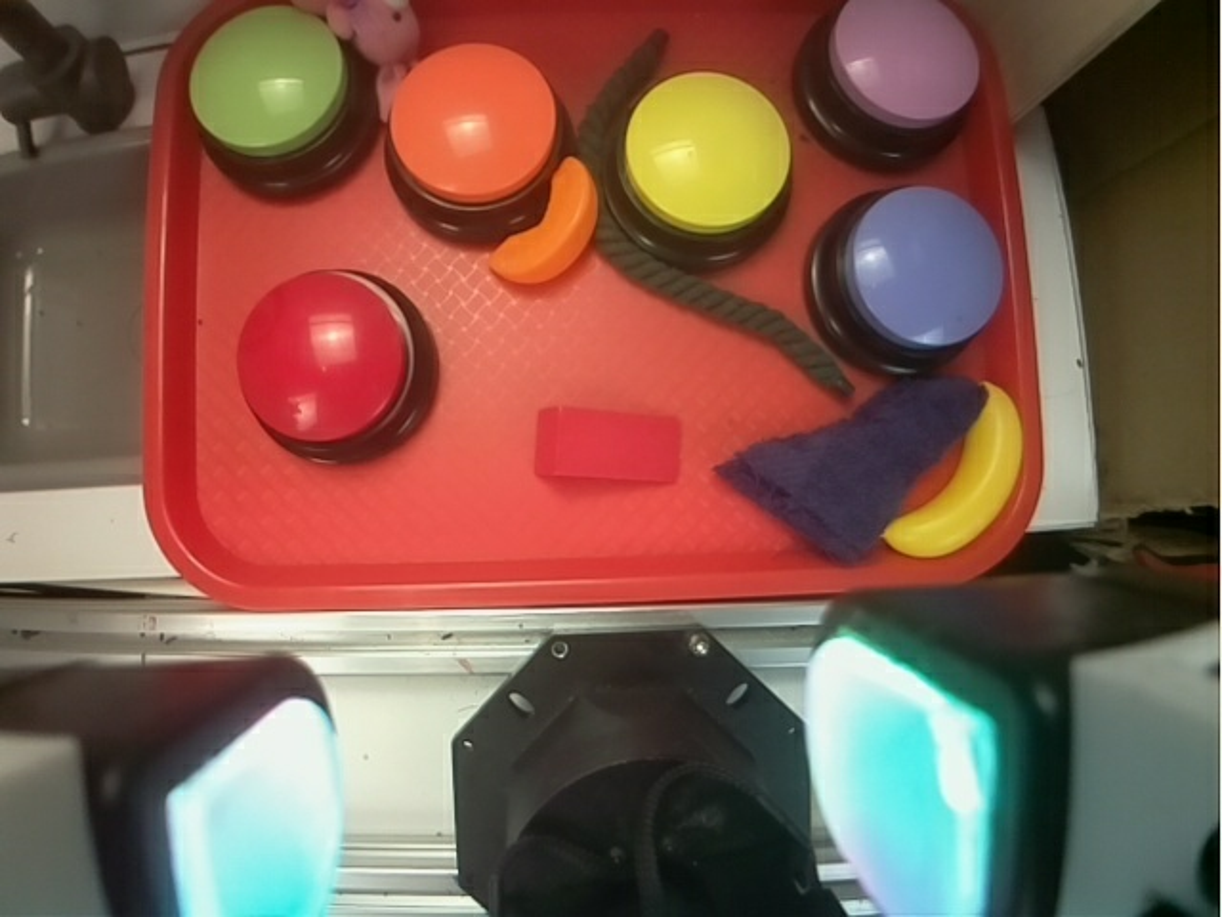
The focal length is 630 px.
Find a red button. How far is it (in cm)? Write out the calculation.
Pixel: (325, 358)
Edge pixels: (237, 358), (413, 358)
Span in pixels = 413 − 237 = 176 px
Real span ≈ 7.3 cm
Distance from the camera = focal length × real span ÷ span in pixels = 630 × 7.3 ÷ 176 = 26.1 cm
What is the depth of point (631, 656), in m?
0.274
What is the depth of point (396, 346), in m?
0.261
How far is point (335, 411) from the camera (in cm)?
25.8
